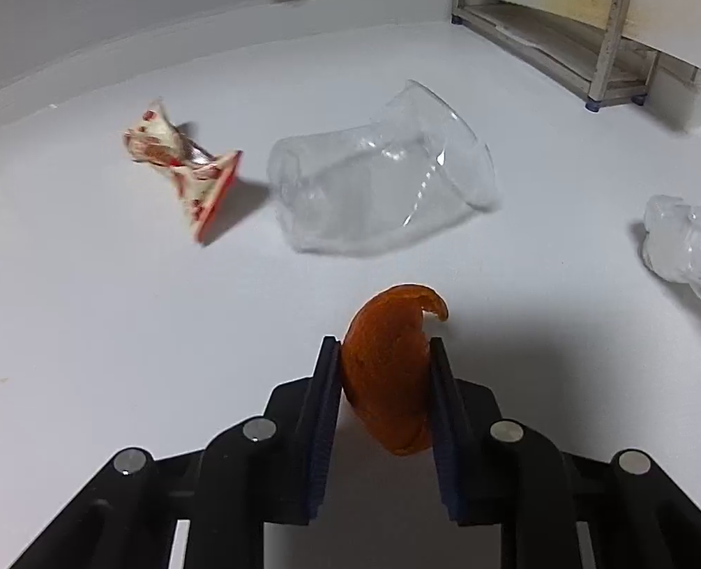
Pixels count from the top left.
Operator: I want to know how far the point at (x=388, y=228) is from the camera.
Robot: That's 19.6cm.
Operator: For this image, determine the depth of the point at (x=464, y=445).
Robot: Depth: 7.8cm.
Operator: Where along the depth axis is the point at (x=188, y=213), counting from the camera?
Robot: Roughly 20.1cm from the viewpoint.
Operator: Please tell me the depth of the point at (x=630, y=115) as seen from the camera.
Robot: Maybe 28.2cm.
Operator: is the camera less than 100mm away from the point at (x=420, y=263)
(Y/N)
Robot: N
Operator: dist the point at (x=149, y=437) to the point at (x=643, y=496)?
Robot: My estimate is 15.3cm.
